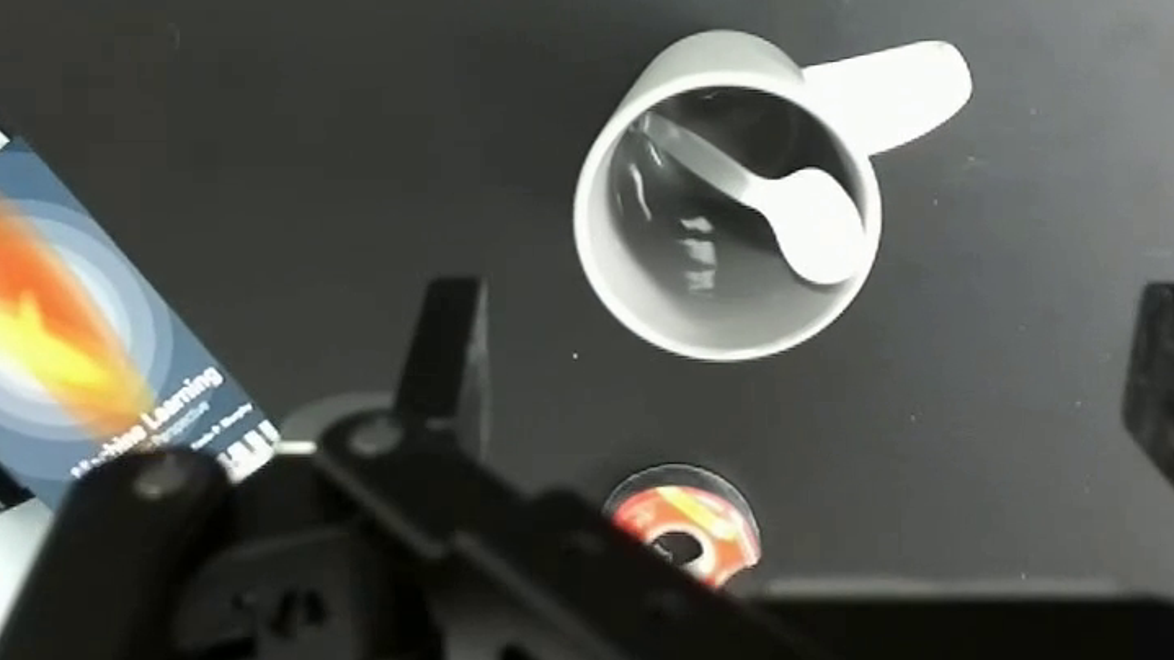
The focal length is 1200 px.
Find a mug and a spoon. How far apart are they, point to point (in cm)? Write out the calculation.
Mug: pixel (683, 263), depth ≈ 40.3 cm
Spoon: pixel (805, 206), depth ≈ 35.0 cm
Gap in the image plane ≈ 3.8 cm
Depth gap = 40.3 - 35.0 = 5.3 cm
Total distance = √(gap in the image plane² + depth gap²) = √(3.8² + 5.3²) = 6.5 cm
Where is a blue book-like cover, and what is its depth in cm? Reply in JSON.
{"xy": [7, 304], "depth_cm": 76.5}
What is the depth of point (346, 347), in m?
0.50
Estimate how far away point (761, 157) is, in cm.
45.4
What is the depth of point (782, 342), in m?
0.34
